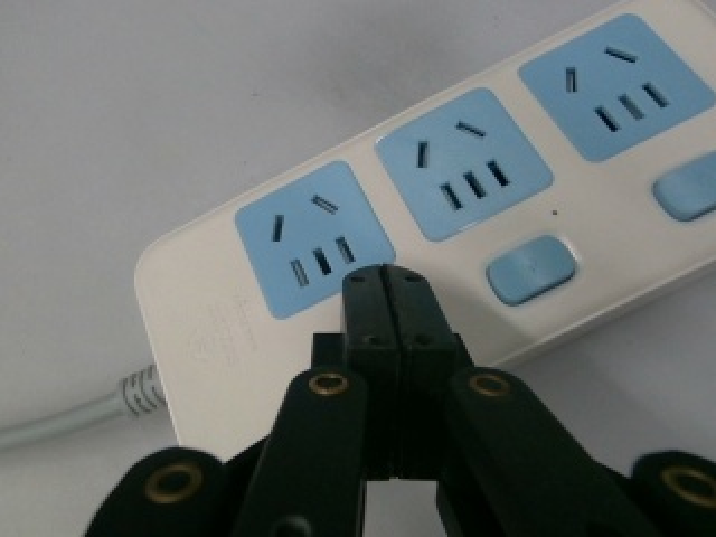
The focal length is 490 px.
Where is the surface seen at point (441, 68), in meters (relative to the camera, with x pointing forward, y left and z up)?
(0.168, -0.028, 0.069)

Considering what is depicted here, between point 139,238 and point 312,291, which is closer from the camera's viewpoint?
point 312,291

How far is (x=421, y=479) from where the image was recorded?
8.0cm

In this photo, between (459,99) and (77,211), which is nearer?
(459,99)

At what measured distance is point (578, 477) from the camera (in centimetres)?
5.4

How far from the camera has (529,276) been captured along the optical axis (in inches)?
4.38

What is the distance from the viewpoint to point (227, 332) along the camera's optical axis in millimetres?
120

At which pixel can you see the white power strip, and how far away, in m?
(195,336), 0.121 m

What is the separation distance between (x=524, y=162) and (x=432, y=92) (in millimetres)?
58

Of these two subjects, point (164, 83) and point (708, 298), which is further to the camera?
point (164, 83)

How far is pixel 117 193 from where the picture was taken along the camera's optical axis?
17.7 cm

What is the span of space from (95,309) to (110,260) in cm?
1.8

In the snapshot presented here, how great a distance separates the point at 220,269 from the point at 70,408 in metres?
0.077

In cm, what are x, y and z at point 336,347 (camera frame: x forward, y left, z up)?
(8.6, 0.4, -1.4)

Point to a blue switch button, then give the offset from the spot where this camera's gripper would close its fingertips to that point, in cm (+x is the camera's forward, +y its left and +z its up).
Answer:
(531, 269), offset (-0.1, -3.6, 0.6)

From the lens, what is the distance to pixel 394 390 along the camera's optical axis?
0.075 m

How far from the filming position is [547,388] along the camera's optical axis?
5.13 inches

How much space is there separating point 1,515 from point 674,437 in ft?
0.632

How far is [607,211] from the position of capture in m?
0.114
